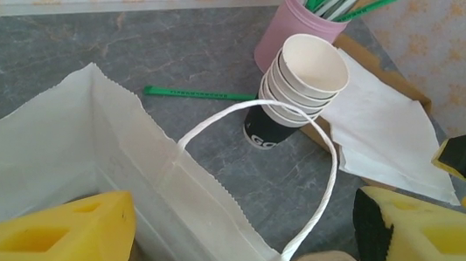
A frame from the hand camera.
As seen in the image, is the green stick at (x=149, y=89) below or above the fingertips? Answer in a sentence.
The green stick at (x=149, y=89) appears above the fingertips in the image.
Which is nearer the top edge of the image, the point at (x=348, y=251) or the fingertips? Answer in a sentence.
The fingertips are closer to the top edge than the point at (x=348, y=251).
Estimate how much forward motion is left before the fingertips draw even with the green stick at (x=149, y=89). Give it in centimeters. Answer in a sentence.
The forward offset of the green stick at (x=149, y=89) from the gripper's fingertips along the gripper's axis is 37.8cm.
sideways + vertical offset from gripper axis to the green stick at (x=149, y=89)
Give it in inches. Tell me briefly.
Go 5.4in left and 6.4in down.
